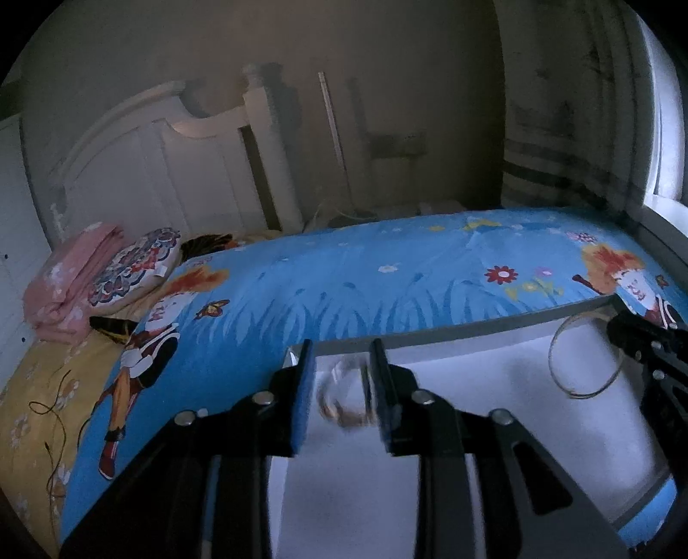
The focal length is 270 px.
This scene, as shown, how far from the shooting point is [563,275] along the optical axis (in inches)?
8.88

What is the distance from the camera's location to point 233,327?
26.2cm

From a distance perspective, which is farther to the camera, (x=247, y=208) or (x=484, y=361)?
(x=247, y=208)

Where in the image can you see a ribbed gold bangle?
(551, 352)

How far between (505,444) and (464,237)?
31.7 centimetres

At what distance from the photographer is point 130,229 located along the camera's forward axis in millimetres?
863

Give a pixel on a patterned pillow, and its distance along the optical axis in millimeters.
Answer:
(133,266), 541 millimeters

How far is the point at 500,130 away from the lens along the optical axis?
0.649 m

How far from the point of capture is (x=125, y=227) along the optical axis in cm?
85.5

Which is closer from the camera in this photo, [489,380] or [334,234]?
[489,380]

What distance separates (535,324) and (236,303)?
303mm

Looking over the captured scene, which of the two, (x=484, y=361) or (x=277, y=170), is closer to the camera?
(x=484, y=361)

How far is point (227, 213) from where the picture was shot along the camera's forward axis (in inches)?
33.52

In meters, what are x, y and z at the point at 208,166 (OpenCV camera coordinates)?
(-0.453, -0.394, 0.750)

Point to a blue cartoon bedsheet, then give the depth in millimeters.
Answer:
(344,279), 297 millimeters

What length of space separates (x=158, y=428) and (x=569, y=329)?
1.221 ft

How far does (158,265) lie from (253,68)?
0.627 metres

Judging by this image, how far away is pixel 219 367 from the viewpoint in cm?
22.1

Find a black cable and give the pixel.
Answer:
(45, 409)

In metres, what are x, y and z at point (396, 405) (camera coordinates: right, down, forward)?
(0.016, 0.036, 0.071)

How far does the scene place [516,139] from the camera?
18.61 inches

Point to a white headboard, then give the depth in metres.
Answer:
(150, 164), 0.721 metres
